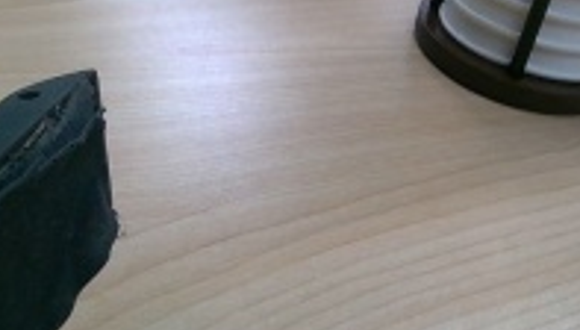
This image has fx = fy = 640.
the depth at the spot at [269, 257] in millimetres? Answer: 201 millimetres.
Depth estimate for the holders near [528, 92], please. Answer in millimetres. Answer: 271 millimetres.
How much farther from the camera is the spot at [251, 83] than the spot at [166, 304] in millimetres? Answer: 82 millimetres.
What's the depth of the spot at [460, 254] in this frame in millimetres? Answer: 210 millimetres.
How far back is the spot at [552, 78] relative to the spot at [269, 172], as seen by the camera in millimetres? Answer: 44 millimetres.
